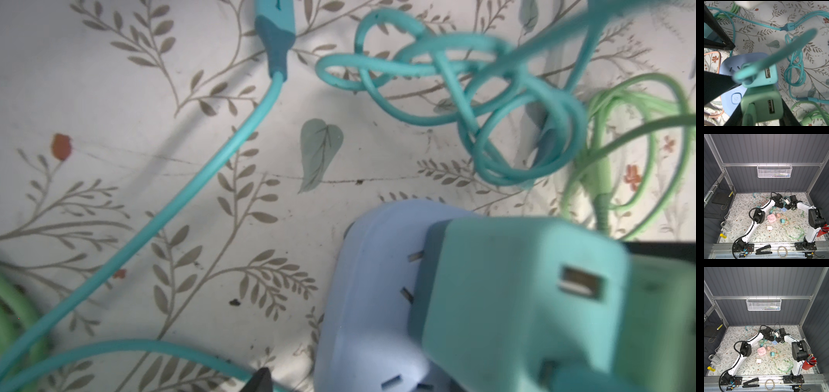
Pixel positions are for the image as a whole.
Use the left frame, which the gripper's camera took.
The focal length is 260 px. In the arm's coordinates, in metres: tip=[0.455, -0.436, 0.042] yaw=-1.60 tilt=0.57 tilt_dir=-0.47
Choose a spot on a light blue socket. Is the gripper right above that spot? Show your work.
Light blue socket: at (370, 323)
Going straight down, the gripper lands at: (357, 383)
Offset right in the image ≈ 0.002 m
Offset up in the image ≈ 0.021 m
Image right, in the arm's axes = (cos(yaw), sin(yaw)) = (cos(-1.60), sin(-1.60)) = (-0.029, -1.000)
Image up, in the arm's axes = (-sin(yaw), cos(yaw)) = (1.000, -0.029)
Move = offset right * image right + offset up * image up = 0.002 * (-0.029, -1.000) + 0.021 * (1.000, -0.029) = (0.021, -0.003) m
Target = tip + move = (0.455, -0.436) + (0.021, -0.003) = (0.476, -0.439) m
Length of the move = sqrt(0.021^2 + (-0.003)^2) = 0.021 m
Lined up (within 0.02 m)? 0.021 >= 0.02, so no
